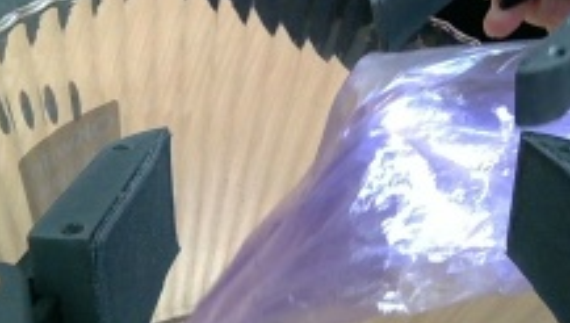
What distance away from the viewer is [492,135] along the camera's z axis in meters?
0.169

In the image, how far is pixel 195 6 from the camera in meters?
0.222

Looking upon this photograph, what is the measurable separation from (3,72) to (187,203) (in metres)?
0.112

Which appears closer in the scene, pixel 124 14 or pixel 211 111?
pixel 124 14

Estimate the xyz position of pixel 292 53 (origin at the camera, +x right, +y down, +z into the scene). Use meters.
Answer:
(0.003, -0.046, 0.241)

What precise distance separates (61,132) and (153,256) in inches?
5.58

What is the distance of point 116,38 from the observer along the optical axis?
0.699ft

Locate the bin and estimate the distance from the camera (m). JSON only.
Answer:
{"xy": [198, 72], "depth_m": 0.240}

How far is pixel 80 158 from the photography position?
0.223 metres

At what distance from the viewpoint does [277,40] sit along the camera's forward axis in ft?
0.779

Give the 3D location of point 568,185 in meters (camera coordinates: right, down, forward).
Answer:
(0.038, 0.003, 0.076)

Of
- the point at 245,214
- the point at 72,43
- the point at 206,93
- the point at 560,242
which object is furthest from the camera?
the point at 245,214

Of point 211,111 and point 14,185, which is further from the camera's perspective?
point 211,111

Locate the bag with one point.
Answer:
(421, 190)

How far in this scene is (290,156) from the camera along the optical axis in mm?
266

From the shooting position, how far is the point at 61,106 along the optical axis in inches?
8.15

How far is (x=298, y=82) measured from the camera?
0.249 metres

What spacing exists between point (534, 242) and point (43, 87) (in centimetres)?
16.8

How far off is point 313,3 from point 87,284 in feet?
0.597
